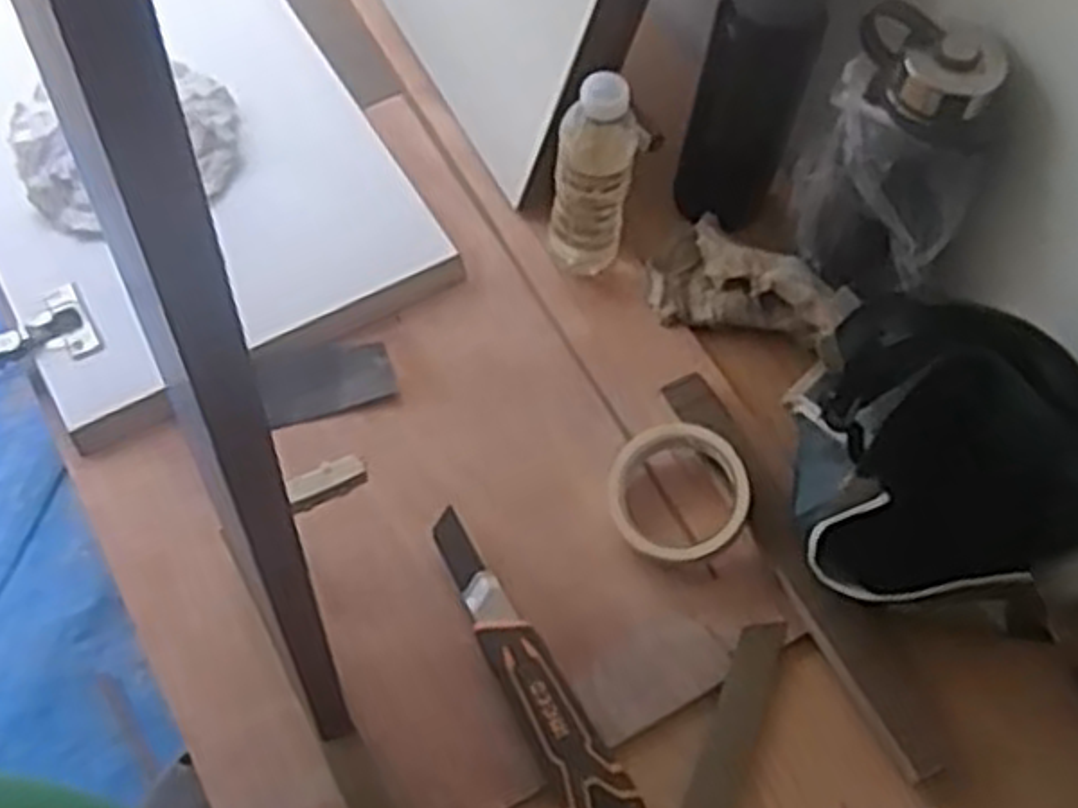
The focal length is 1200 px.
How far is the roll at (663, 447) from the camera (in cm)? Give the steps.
Opposite edges: (678, 420), (678, 567)
Physical size ≈ 10.2 cm
Size in pixels = 567 - 420 = 147 px
Depth = focal length · physical size / size in pixels = 1200 · 10.2 / 147 = 83.3 cm
